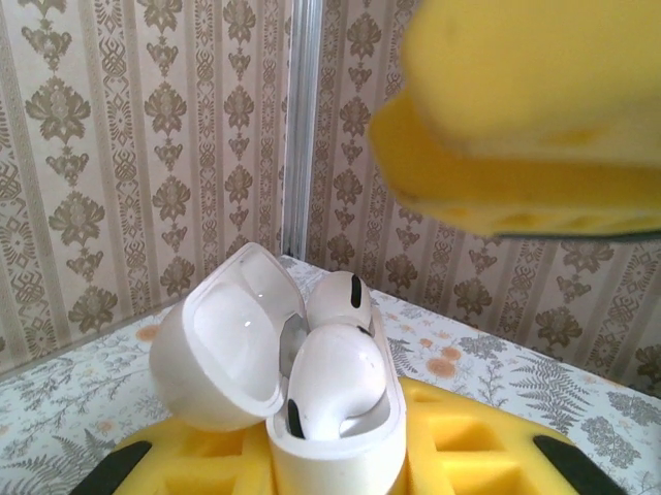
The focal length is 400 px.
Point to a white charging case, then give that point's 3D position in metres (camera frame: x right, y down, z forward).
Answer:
(344, 439), at (0.001, 0.025, 0.053)

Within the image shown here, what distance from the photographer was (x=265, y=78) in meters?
0.72

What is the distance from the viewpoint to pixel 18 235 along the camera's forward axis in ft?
1.54

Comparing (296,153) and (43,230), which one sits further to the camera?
(296,153)

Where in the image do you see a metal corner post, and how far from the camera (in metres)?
[301,124], 0.795 metres

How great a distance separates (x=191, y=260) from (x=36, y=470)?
1.248 ft

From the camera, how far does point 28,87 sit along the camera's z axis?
0.44 metres

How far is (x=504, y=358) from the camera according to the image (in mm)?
589

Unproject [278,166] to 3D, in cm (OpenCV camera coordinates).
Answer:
(-11.3, -16.6, 81.5)

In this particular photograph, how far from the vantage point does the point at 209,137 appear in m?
0.66

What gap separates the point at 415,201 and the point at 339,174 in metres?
0.75

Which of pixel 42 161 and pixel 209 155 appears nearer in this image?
pixel 42 161

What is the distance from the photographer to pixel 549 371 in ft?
1.87

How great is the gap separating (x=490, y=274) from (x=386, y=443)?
2.242 feet

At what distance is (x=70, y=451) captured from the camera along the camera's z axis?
1.276 ft

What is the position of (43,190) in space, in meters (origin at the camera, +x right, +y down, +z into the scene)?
(-0.348, -0.070, 0.478)

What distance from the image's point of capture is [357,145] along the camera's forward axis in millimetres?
762

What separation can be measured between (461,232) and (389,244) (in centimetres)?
14.4

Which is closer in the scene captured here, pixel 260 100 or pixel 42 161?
pixel 42 161

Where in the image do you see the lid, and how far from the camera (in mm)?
(222,352), 55 mm
